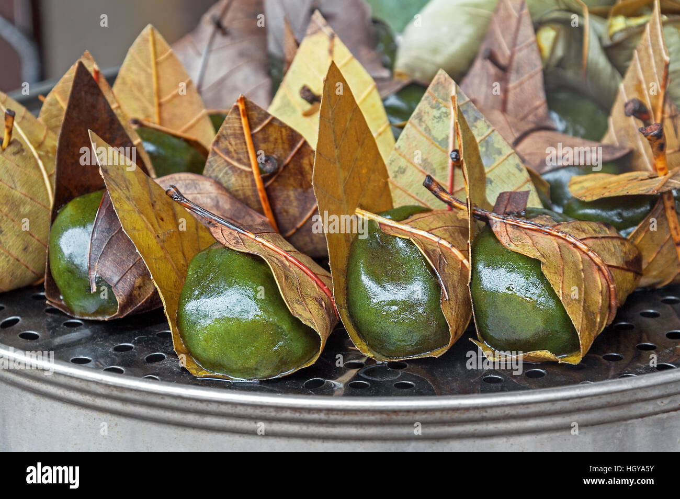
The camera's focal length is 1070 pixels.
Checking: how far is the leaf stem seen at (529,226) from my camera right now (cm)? About 45.4 cm
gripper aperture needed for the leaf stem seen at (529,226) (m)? About 0.003 m
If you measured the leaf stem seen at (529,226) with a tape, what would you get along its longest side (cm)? About 9.2 cm
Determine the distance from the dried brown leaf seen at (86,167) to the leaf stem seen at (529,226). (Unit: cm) About 20.9 cm
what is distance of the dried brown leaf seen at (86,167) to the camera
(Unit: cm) About 50.7 cm
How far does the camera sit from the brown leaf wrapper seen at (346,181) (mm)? About 470 mm
